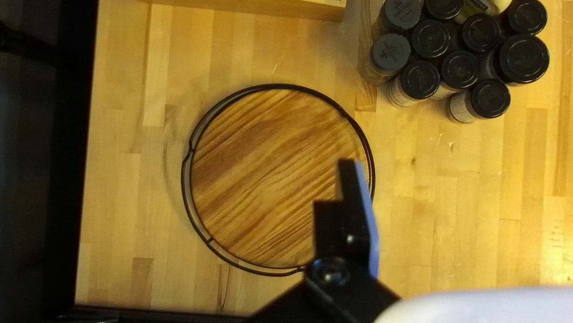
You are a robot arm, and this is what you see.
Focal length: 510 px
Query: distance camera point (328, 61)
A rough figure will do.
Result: The depth is 669 millimetres.
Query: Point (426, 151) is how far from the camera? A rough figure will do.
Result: That's 665 millimetres.
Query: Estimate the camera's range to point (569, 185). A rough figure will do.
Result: The camera is 661 millimetres from point (569, 185).
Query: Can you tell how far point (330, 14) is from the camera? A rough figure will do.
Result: 638 millimetres, roughly.
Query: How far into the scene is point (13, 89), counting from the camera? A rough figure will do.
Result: Roughly 761 millimetres from the viewpoint.
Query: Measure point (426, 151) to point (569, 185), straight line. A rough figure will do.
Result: Around 194 millimetres.
